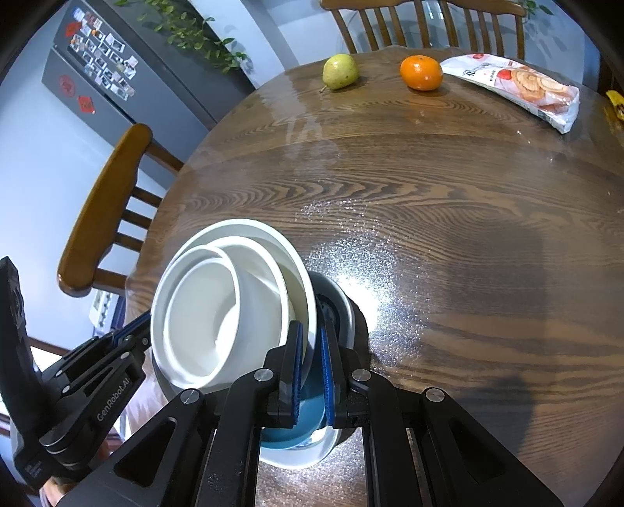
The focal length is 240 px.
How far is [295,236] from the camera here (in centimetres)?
22.2

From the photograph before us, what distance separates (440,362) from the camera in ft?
0.448

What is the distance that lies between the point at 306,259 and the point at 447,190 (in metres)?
0.140

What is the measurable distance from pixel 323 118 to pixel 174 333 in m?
0.306

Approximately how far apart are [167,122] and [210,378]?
1268 millimetres

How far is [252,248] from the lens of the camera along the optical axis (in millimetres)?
133

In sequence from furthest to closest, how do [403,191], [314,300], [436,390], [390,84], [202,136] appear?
[202,136]
[390,84]
[403,191]
[314,300]
[436,390]

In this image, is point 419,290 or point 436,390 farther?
point 419,290

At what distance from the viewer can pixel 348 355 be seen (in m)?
0.094

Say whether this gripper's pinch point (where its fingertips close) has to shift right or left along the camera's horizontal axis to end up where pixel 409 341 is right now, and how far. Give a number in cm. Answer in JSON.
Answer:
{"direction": "right", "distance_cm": 6.8}

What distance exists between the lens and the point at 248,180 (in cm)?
28.7

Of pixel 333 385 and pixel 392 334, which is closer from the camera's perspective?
pixel 333 385

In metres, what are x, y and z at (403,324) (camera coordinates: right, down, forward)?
(0.066, 0.040, 0.157)

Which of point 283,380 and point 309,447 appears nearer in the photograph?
point 283,380

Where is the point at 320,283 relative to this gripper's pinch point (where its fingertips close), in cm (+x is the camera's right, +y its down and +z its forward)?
(0.7, -2.5, 4.0)

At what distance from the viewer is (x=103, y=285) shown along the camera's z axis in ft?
0.991

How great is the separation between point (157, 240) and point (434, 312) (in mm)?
388

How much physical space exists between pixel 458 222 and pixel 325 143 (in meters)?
0.178

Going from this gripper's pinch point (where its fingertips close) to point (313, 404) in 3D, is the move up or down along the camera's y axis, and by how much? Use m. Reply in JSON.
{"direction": "down", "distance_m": 0.045}

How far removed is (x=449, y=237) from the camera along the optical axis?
6.51 inches

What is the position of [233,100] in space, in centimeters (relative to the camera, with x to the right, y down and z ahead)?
(-40.8, -88.9, 100.8)

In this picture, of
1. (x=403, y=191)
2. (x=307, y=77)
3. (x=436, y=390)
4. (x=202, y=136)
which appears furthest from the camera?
(x=202, y=136)

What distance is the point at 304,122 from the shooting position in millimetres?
297

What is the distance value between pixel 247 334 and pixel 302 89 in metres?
0.429

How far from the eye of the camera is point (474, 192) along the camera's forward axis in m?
0.168

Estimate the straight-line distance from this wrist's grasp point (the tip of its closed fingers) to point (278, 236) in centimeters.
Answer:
5.7

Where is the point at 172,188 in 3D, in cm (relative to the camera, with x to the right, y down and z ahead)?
(-25.8, -14.7, 38.4)
